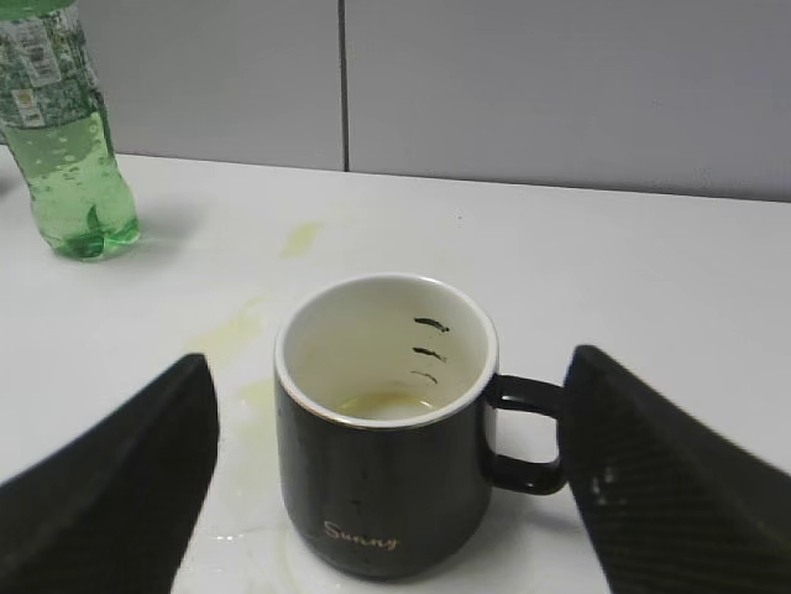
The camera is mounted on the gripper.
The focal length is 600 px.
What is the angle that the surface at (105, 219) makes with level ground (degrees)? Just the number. 87
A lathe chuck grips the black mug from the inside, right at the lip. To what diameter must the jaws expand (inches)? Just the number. 3.0
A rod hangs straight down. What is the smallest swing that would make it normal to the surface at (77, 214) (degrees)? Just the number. 87
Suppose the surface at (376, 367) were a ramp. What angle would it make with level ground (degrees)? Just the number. 89
